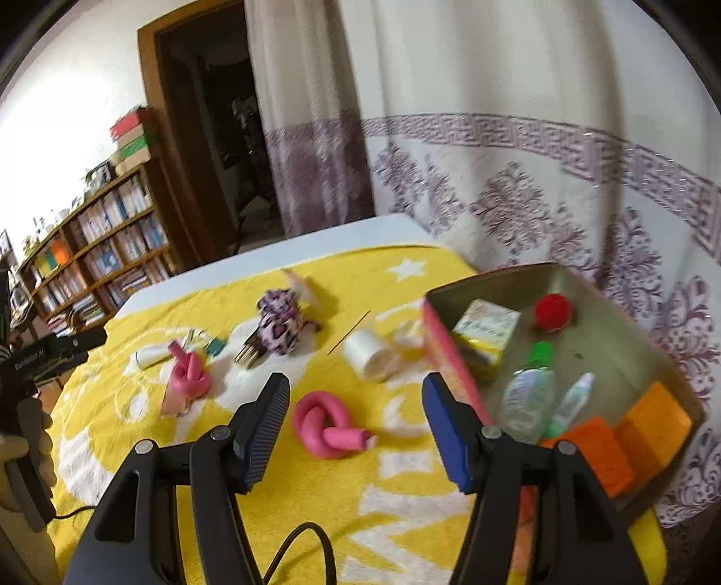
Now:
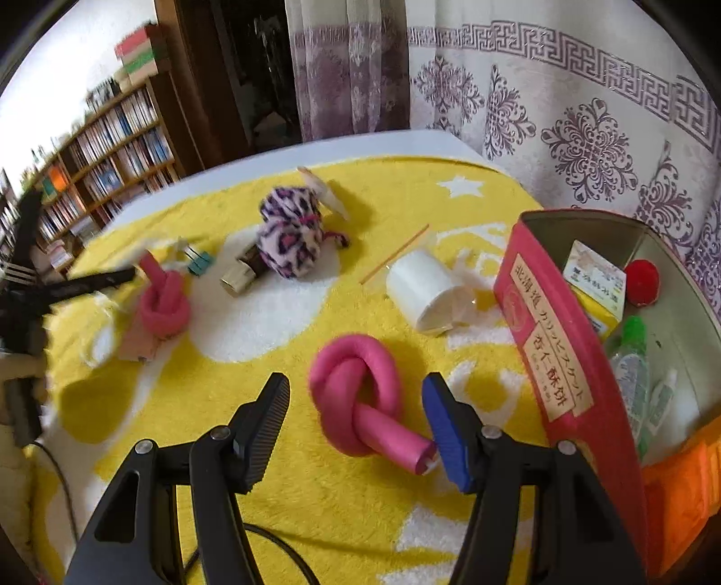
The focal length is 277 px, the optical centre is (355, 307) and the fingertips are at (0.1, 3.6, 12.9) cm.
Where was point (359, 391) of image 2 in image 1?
[323, 425]
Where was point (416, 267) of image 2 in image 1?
[360, 338]
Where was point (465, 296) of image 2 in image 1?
[390, 354]
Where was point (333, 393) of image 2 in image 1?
[307, 427]
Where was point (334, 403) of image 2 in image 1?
[308, 433]
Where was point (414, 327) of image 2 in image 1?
[361, 378]
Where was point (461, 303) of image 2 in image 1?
[388, 358]
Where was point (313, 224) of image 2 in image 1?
[296, 316]
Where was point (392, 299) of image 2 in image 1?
[347, 362]
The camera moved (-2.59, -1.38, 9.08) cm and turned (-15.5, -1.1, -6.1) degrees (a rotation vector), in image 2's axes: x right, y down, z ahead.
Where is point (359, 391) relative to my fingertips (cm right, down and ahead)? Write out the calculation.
Same point in image 1: (323, 425)
Lens distortion: too large to triangulate
Depth by eye ≈ 13.6 cm
Right of the camera ≈ 0.2 cm
Down from the camera ≈ 4.3 cm
Offset = (right, down, depth) − fingertips = (0.2, 4.3, 13.6) − (0.1, 3.6, 12.9) = (0.1, 0.7, 0.7) cm
Would closing now pinch that exact spot? yes
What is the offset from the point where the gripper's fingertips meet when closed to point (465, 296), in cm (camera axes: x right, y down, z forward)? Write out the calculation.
Same point in image 1: (390, 354)
Lens distortion: too large to triangulate
Depth by eye ≈ 13.9 cm
Right of the camera ≈ 5.9 cm
Down from the camera ≈ -0.6 cm
Offset = (right, down, depth) − fingertips = (5.9, -0.6, 13.9) − (0.1, 3.6, 12.9) = (5.8, -4.2, 1.0) cm
Would closing now pinch that exact spot? no
